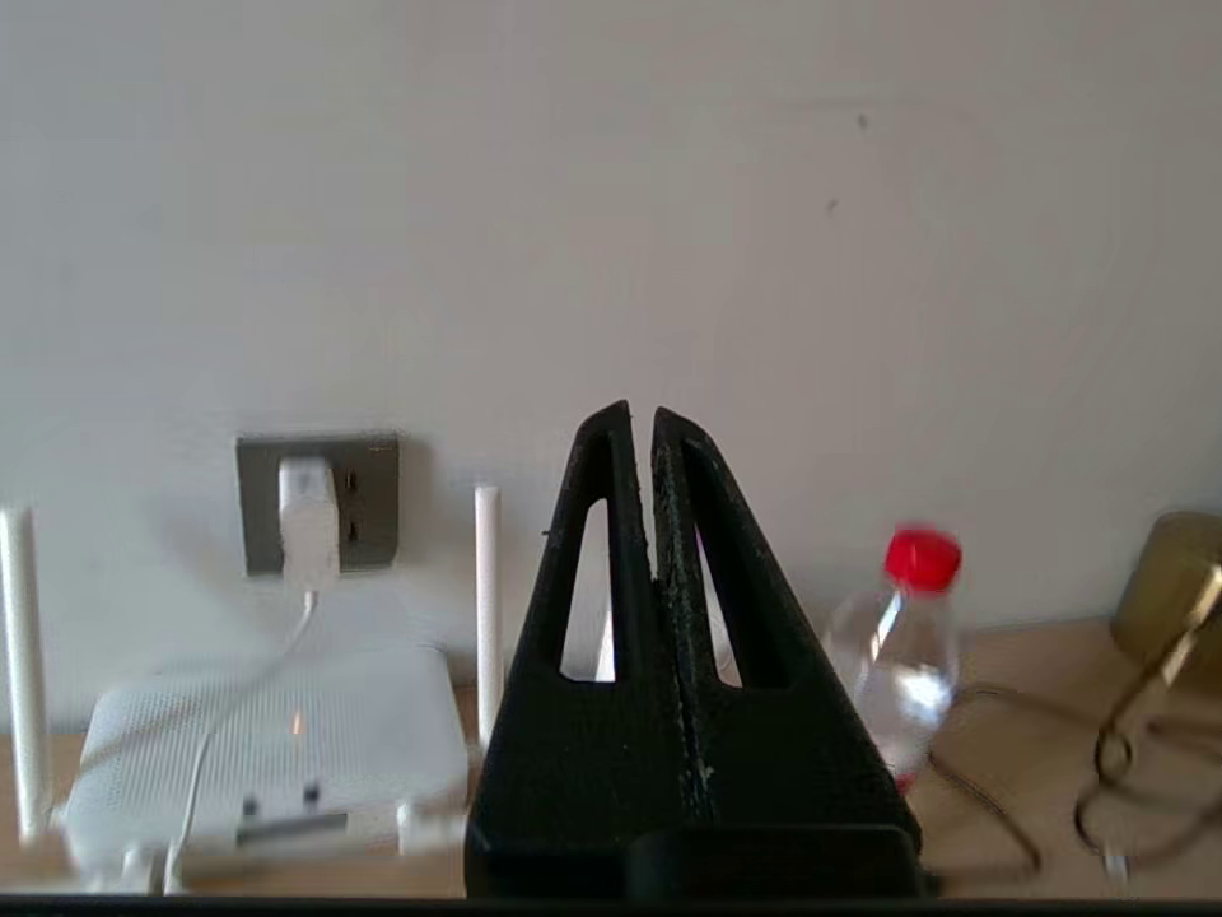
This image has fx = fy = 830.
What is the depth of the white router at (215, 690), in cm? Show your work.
Real size ≈ 24.1 cm
Opposite edges: (11, 705), (447, 675)
Apparent size = √((447 − 11)² + (705 − 675)²) = 437 px
Distance from the camera = focal length × real size ÷ apparent size = 830 × 24.1 ÷ 437 = 45.8 cm
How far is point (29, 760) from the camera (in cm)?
43.4
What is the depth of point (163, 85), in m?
0.386
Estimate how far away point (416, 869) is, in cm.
44.5
